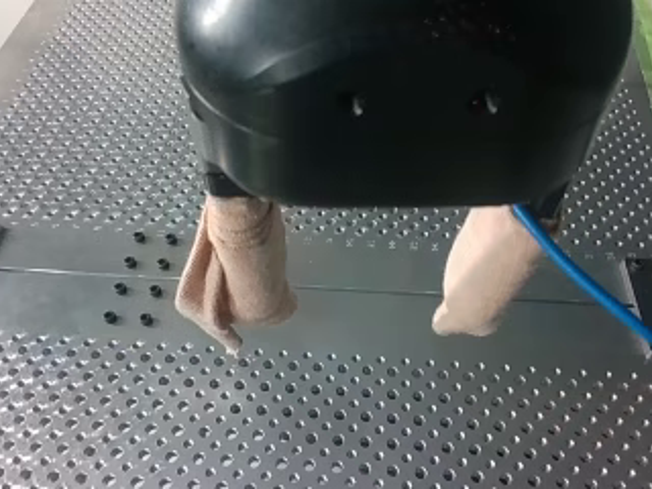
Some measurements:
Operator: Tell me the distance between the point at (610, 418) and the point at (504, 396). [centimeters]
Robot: 8 cm
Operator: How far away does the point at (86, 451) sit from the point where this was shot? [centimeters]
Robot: 45 cm
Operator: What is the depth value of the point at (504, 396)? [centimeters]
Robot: 48 cm
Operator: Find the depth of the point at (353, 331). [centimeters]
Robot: 52 cm
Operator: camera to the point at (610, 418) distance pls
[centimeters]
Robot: 46 cm
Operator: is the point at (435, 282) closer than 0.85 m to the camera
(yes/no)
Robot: Yes
